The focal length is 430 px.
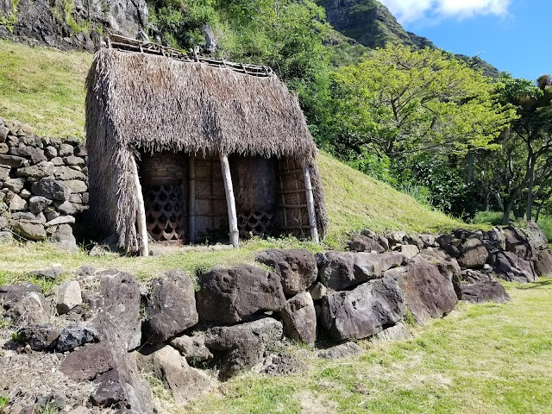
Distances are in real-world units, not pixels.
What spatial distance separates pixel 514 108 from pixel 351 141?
22.1 ft

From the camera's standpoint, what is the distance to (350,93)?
1889 cm

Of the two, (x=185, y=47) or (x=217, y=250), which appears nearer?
(x=217, y=250)

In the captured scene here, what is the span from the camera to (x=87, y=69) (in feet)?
50.7

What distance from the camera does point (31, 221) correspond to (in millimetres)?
6773

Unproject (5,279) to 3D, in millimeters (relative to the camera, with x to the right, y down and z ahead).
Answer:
(-2541, 677, 3996)

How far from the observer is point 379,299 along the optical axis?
21.9ft

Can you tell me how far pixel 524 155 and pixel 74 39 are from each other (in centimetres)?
2161

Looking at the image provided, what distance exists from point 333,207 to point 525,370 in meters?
6.26

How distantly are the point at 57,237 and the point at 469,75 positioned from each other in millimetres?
17327

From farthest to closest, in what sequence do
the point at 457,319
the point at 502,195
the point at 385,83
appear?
1. the point at 502,195
2. the point at 385,83
3. the point at 457,319

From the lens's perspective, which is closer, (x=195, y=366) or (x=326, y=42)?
(x=195, y=366)

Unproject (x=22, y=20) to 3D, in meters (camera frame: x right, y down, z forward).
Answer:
(-9.34, -6.89, 15.68)

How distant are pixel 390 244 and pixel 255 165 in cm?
357

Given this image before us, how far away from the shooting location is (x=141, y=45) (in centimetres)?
810

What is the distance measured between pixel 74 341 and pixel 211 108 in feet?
17.0

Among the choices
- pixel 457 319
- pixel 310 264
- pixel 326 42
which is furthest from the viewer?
pixel 326 42

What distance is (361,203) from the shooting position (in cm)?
1194

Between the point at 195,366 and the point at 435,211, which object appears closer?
the point at 195,366

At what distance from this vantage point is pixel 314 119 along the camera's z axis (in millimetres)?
18172

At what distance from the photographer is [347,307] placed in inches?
247

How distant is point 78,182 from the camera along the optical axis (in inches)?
309

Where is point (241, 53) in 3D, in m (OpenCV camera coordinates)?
(-1.60, -7.17, 19.91)
